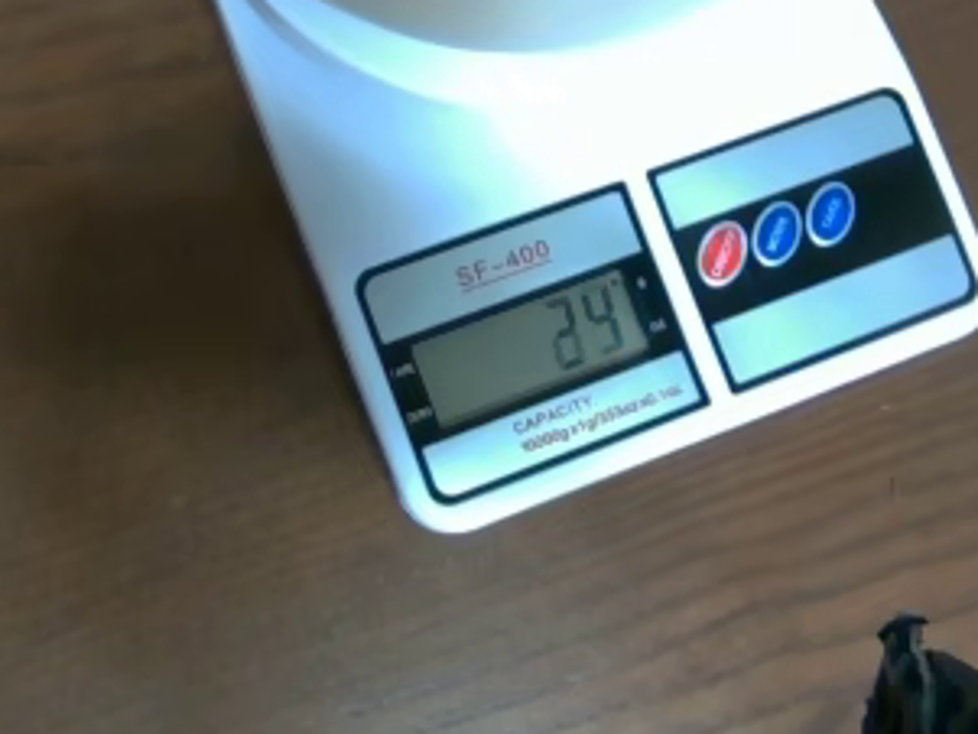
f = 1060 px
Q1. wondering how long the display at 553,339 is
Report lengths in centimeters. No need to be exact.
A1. My estimate is 5cm.

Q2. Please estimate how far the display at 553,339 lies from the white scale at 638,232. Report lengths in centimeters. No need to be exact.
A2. The distance is about 3cm.

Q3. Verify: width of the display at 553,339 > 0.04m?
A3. no

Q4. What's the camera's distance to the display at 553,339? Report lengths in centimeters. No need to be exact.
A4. About 24cm from the camera.

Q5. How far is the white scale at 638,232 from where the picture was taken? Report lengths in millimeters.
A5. That's 244mm.

